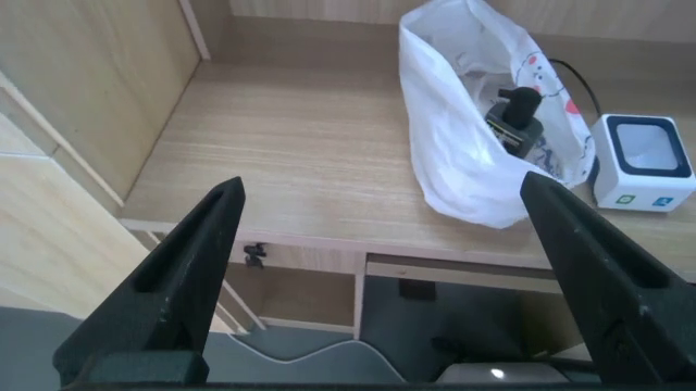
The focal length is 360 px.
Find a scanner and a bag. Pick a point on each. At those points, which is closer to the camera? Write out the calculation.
Scanner: at (647, 161), depth ≈ 43.4 cm
Bag: at (468, 141), depth ≈ 38.4 cm
Compare the depths: 38.4 < 43.4
Closer: bag
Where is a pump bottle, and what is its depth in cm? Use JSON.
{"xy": [517, 117], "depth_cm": 40.2}
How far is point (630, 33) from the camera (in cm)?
66.1
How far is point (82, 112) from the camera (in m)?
0.388
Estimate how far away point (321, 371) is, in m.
1.009
